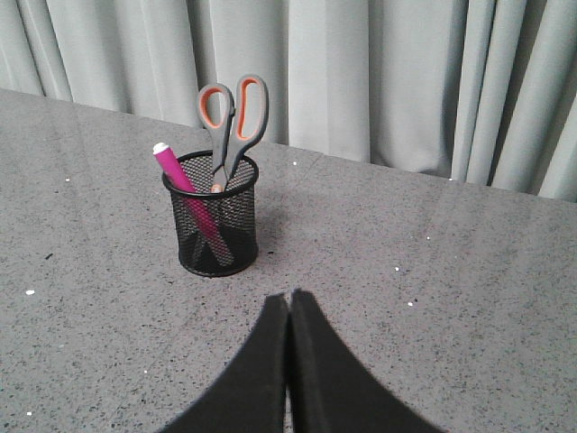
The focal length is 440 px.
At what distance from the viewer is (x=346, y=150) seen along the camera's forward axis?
2.148 ft

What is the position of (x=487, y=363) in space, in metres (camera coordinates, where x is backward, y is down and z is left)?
(-0.357, 0.126, -0.156)

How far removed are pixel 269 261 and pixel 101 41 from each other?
0.505 metres

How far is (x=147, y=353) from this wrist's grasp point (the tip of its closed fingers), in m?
0.279

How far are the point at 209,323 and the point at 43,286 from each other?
16.4 centimetres

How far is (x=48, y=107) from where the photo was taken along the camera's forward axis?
2.555 feet

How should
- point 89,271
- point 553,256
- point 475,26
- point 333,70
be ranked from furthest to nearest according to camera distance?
point 333,70 > point 475,26 > point 553,256 > point 89,271

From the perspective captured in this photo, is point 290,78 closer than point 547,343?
No

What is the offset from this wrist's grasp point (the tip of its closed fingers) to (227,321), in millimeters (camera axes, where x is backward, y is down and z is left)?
(-269, 68, 57)

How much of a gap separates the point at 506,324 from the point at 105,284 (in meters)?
0.368

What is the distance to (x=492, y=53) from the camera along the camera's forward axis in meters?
0.539

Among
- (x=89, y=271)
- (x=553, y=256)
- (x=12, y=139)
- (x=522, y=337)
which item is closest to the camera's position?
(x=522, y=337)

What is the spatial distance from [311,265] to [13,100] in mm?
677

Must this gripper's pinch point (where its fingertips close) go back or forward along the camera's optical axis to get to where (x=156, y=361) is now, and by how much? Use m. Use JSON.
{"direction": "forward", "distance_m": 0.232}

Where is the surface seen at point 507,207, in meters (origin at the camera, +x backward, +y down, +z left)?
(-0.553, 0.000, -0.267)

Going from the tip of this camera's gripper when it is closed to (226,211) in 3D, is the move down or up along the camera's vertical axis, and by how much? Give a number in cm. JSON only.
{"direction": "up", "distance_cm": 2.8}

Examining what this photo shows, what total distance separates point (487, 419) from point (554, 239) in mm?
269

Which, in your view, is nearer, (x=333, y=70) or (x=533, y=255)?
(x=533, y=255)

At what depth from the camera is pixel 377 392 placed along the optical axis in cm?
7.0

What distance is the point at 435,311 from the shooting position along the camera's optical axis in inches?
15.86

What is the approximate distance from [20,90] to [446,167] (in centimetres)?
78.1

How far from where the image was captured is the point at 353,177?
60.5cm

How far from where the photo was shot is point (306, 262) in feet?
1.497

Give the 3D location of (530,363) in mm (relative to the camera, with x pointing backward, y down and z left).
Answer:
(-359, 126, -192)

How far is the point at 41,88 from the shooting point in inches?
32.63

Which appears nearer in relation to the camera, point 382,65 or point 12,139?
point 382,65

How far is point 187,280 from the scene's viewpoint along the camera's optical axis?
42.7 cm
